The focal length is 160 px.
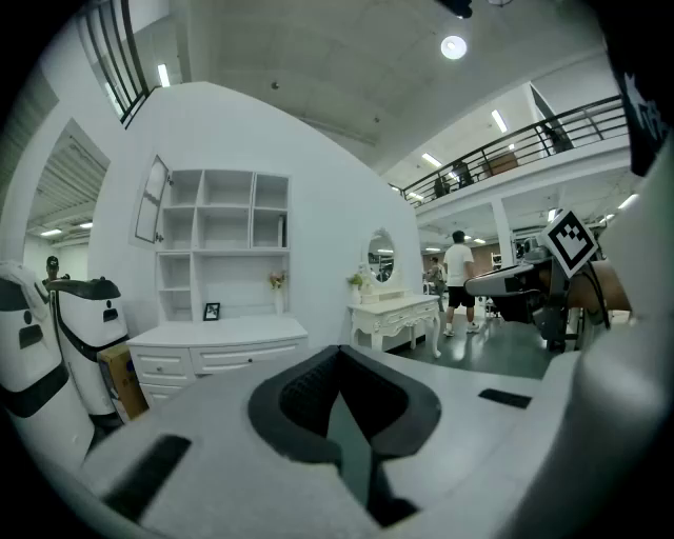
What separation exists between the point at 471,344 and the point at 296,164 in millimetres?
3349

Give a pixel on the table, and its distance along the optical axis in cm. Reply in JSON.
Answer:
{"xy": [221, 334], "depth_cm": 74.7}

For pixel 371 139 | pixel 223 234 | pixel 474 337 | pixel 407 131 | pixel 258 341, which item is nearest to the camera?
pixel 258 341

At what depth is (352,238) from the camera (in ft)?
5.642

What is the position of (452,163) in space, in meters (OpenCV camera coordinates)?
(3.057, -2.801, 3.226)

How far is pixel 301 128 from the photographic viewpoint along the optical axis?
1.543 meters

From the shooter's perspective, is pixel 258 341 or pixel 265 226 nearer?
pixel 258 341

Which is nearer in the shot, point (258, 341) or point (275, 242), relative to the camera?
point (258, 341)

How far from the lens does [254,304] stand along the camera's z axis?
4.077 ft

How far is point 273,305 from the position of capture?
1.312 meters

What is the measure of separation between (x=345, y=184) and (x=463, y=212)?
345.5 cm

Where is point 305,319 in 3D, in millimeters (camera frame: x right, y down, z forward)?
(-291, 473, 1425)

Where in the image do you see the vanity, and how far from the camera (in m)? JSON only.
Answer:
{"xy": [394, 312], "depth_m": 1.320}

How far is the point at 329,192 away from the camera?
1.630 metres

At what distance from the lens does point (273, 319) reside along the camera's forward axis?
1.111 m

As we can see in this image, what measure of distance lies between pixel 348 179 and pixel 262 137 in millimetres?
1080

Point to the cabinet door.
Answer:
(152, 200)

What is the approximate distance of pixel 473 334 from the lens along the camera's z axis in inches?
85.58

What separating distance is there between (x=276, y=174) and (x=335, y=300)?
1.276 m

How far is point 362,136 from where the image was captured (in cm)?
460.1

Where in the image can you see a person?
(459,270)
